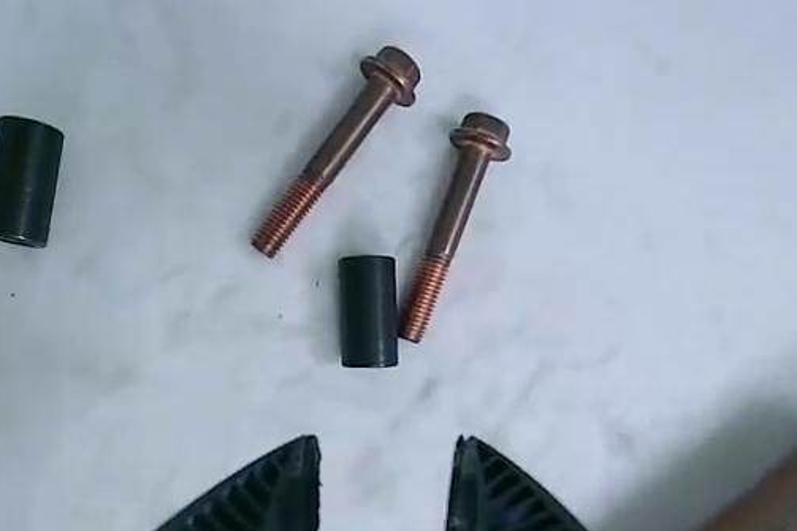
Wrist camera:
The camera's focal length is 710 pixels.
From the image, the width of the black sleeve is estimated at 1.9 centimeters.
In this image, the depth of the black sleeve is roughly 22.0 centimeters.
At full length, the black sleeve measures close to 3.4 centimeters.
